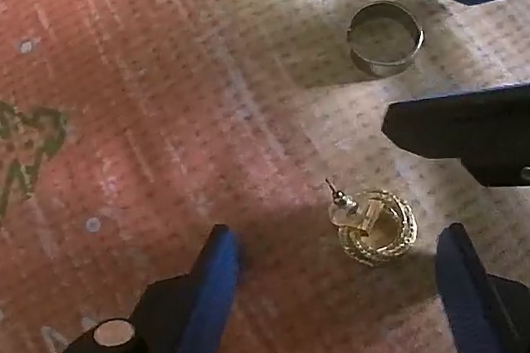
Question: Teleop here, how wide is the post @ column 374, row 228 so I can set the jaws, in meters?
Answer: 0.021 m

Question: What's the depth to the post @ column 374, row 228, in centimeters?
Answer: 12.3 cm

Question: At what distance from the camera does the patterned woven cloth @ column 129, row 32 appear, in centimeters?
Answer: 13.9 cm

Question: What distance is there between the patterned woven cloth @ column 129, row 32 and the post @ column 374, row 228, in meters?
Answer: 0.088 m

